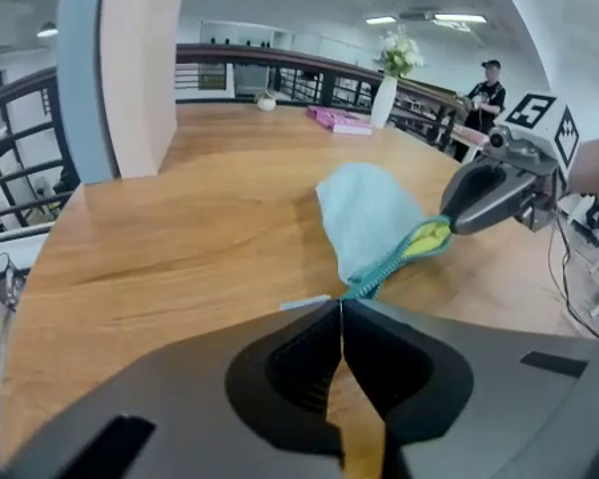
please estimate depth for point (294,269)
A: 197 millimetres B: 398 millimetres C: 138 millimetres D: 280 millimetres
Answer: A: 197 millimetres
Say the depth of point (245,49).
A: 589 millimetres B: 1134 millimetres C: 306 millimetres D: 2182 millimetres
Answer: A: 589 millimetres
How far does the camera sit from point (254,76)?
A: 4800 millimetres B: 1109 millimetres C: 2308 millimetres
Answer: A: 4800 millimetres
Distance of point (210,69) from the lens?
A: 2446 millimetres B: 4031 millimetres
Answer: B: 4031 millimetres
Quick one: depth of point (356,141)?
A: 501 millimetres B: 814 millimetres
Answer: A: 501 millimetres
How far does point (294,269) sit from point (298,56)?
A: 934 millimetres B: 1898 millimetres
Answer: A: 934 millimetres
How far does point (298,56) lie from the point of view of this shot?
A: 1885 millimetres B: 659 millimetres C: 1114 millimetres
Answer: B: 659 millimetres
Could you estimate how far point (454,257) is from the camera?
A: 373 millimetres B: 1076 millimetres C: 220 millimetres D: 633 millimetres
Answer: C: 220 millimetres
